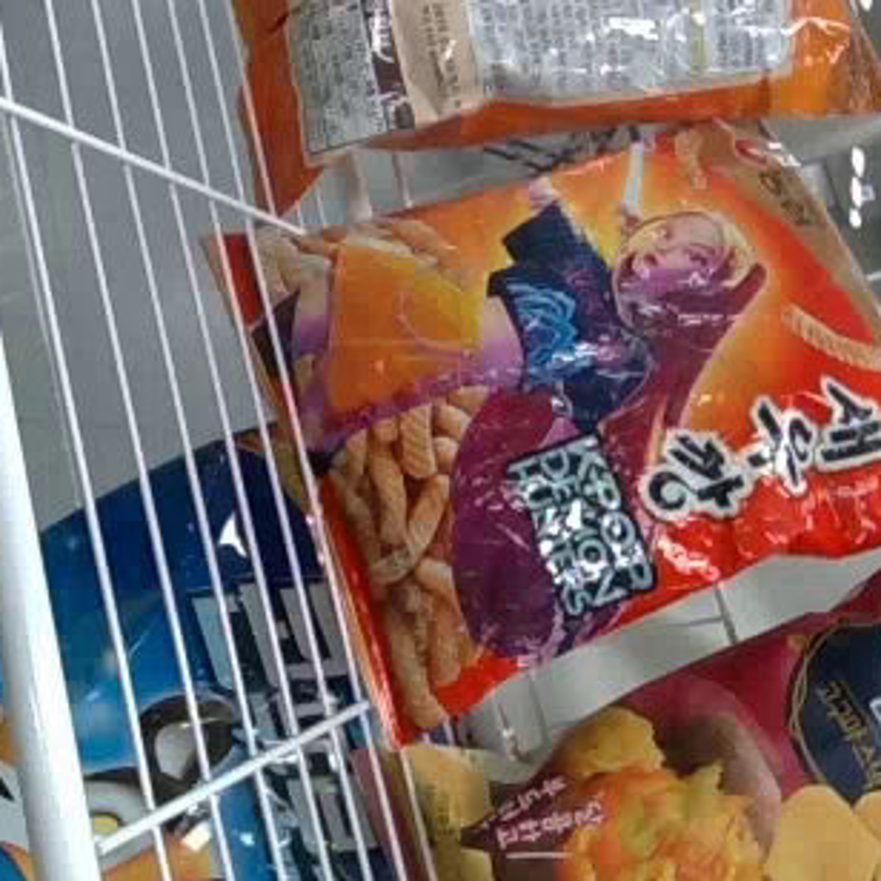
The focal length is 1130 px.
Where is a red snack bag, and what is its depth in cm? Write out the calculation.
Location: (613, 381)
Endpoints: (323, 486), (868, 294)
Size in pixels = √((868 − 323)² + (486 − 294)²) = 578 px
Actual size ≈ 19.5 cm
Distance from the camera = focal length × actual size / size in pixels = 1130 × 19.5 / 578 = 38.1 cm
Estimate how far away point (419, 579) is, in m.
0.348
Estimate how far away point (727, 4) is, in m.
0.370
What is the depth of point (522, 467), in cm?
35.0
